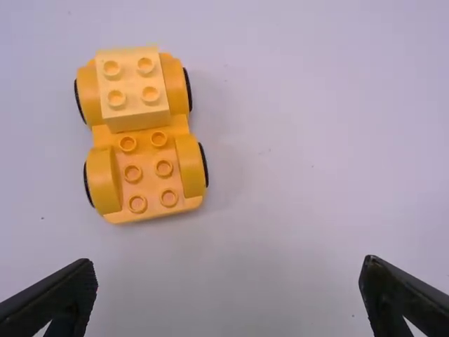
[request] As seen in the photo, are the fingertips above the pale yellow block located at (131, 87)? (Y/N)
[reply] N.
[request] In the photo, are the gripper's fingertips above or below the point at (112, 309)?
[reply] Above.
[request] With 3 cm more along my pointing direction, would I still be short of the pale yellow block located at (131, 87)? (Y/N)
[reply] Y.
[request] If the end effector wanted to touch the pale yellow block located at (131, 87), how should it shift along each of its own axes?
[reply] 4.8 cm to the left, 5.1 cm up and 7.1 cm forward.
